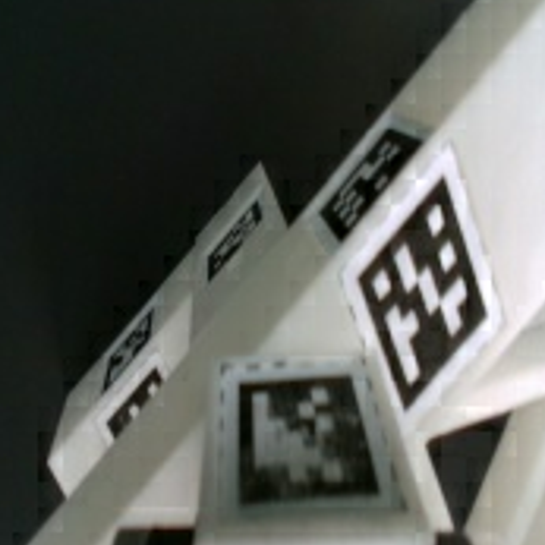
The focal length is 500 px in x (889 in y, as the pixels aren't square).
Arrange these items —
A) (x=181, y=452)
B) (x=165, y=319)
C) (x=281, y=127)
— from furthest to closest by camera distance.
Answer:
(x=281, y=127), (x=165, y=319), (x=181, y=452)

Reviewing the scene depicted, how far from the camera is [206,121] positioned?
0.613ft

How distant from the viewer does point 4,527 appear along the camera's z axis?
0.652 ft

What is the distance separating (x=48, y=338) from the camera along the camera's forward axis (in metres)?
0.191

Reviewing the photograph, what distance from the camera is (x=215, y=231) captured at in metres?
0.178

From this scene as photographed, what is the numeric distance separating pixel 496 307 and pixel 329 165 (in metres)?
0.100

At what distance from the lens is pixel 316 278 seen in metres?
0.097

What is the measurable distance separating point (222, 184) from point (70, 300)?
0.063m

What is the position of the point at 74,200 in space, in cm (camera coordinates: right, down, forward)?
(-7.3, -1.5, 18.5)

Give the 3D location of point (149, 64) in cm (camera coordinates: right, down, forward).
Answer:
(-4.4, -4.2, 18.2)

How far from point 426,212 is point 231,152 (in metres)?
0.105

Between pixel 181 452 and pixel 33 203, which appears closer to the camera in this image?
pixel 181 452

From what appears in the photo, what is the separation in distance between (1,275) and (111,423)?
2.26 inches

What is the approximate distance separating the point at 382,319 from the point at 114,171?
4.76 inches

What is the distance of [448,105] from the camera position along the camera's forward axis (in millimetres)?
99

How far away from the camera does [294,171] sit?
0.193 meters

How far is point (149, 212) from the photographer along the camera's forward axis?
0.189 metres

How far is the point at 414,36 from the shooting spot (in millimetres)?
191

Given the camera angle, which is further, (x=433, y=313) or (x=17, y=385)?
(x=17, y=385)

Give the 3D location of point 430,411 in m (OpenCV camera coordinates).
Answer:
(0.033, 0.016, 0.103)

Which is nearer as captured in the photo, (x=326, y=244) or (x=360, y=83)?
(x=326, y=244)

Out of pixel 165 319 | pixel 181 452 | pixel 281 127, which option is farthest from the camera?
pixel 281 127
